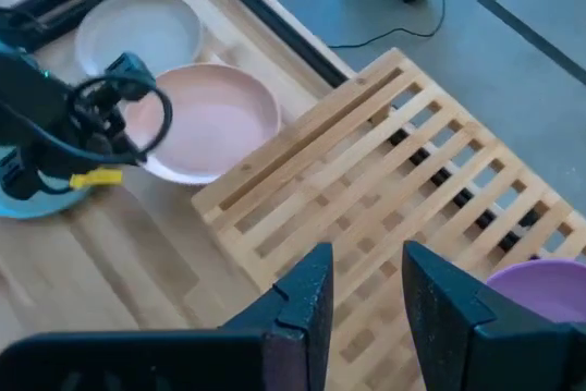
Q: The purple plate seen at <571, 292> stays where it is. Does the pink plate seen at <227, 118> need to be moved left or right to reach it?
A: right
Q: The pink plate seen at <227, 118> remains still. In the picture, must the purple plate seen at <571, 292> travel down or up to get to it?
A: up
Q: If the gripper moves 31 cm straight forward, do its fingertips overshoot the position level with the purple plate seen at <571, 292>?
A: yes
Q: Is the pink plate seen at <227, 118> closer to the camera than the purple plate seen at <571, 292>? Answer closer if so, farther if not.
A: farther
